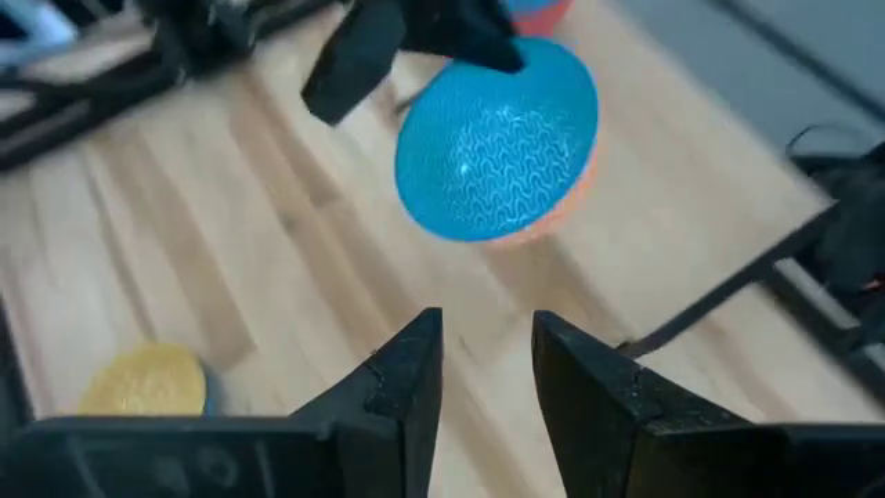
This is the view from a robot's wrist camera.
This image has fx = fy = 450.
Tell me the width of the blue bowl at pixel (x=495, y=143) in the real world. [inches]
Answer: 4.8 inches
